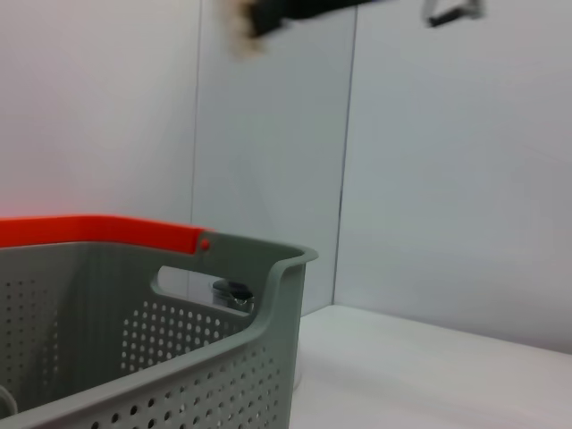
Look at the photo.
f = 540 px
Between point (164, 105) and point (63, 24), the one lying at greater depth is point (164, 105).
